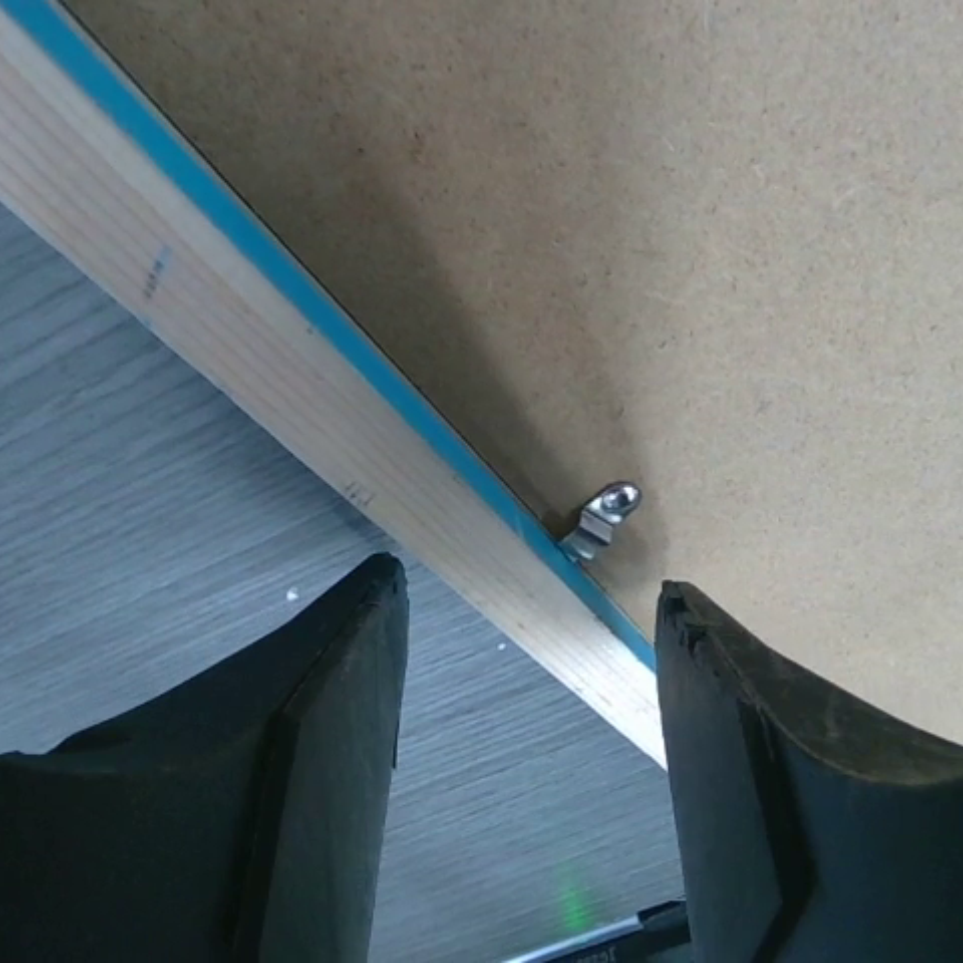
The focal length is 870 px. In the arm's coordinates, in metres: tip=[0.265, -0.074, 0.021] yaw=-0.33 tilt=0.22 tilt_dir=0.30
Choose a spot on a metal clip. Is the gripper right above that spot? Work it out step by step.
Metal clip: pixel (616, 500)
Where the gripper would land: (531, 589)
Offset right in the image: about 0.016 m
Offset up in the image: about 0.011 m
Image right, in the arm's axes = (cos(yaw), sin(yaw)) = (cos(-0.33), sin(-0.33)) = (0.946, -0.324)
Image up, in the arm's axes = (-sin(yaw), cos(yaw)) = (0.324, 0.946)
Move = offset right * image right + offset up * image up = 0.016 * (0.946, -0.324) + 0.011 * (0.324, 0.946) = (0.019, 0.005) m
Goal = tip + move = (0.265, -0.074) + (0.019, 0.005) = (0.284, -0.069) m
Length of the move = sqrt(0.019^2 + 0.005^2) = 0.01965 m
Lined up (within 0.02 m)? 0.01965 < 0.02, so yes
